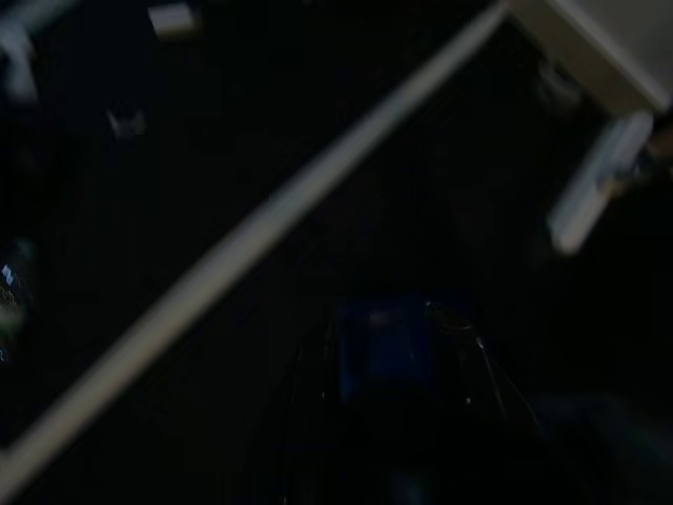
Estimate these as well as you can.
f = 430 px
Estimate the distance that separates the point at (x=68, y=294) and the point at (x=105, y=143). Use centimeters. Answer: 28.0
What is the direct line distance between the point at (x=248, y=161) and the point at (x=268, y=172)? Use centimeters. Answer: 4.2
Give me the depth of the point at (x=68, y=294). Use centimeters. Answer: 75.8
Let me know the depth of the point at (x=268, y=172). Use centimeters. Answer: 77.9
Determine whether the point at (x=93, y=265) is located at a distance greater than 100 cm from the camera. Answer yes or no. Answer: no
